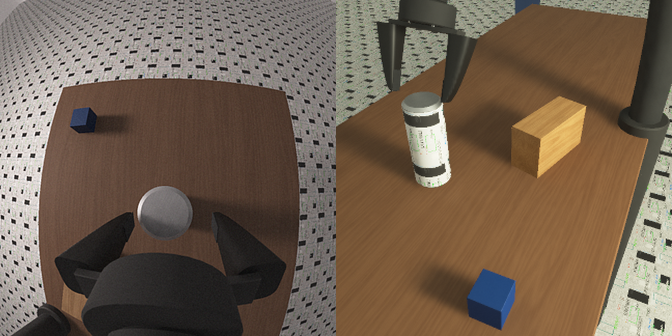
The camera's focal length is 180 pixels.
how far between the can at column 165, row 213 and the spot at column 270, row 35 Close to 195.8 centimetres.
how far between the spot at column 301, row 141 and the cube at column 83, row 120 Close to 128.6 centimetres.
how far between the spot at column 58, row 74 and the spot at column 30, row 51 Close to 89.9 centimetres.
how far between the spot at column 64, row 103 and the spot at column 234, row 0 Close to 229.7 centimetres.
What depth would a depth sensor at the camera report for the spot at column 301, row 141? The camera is 99.3 centimetres from the spot at column 301, row 141.
